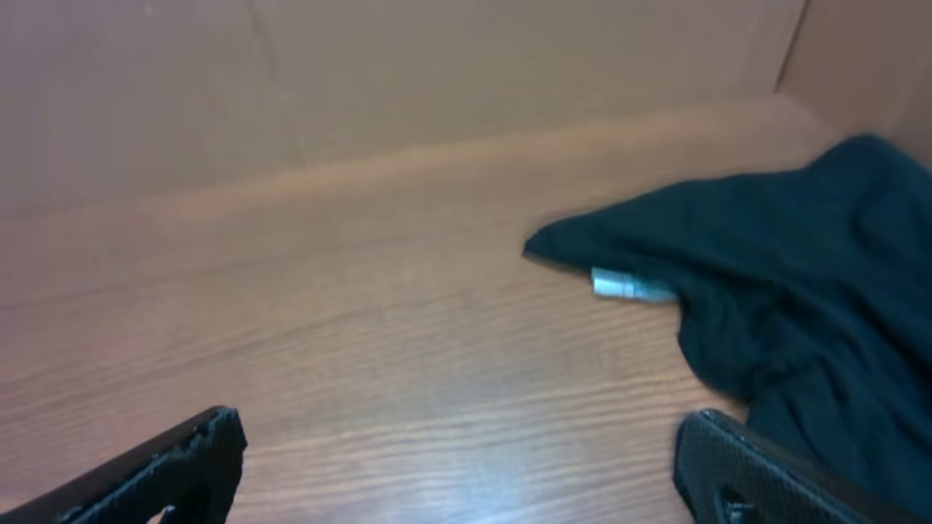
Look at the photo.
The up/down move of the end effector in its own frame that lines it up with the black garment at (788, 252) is 9.8 centimeters down.
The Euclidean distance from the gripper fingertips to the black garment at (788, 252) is 44.3 centimeters.
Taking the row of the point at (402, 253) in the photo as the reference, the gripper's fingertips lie below it.
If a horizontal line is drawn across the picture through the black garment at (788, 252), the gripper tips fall below it.
